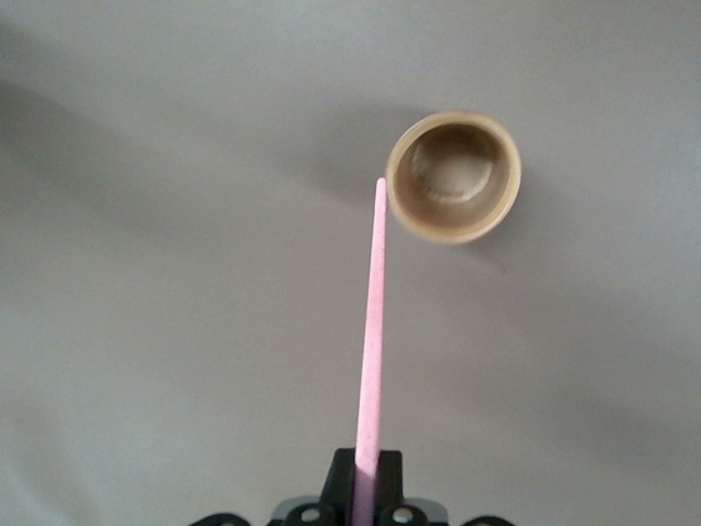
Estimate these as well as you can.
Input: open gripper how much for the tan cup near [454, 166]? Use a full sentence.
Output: Width-wise, the tan cup near [454, 166] comes in at 0.080 m.
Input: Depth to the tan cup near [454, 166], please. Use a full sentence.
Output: Relative to the camera, the tan cup near [454, 166] sits at a depth of 0.406 m.
